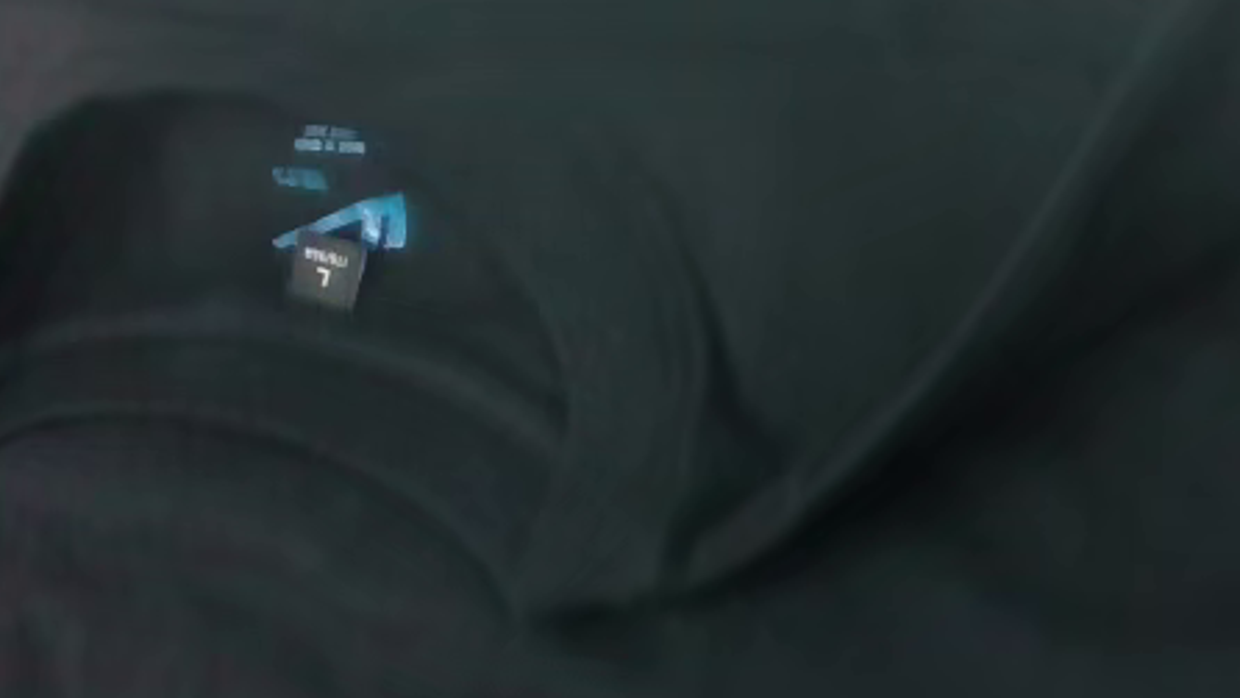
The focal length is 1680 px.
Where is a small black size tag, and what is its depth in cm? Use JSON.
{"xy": [326, 265], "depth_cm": 34.5}
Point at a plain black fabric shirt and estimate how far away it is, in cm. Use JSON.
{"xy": [988, 404], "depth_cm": 26.9}
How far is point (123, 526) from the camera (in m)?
0.339
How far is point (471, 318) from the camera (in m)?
0.325
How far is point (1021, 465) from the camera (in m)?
0.261
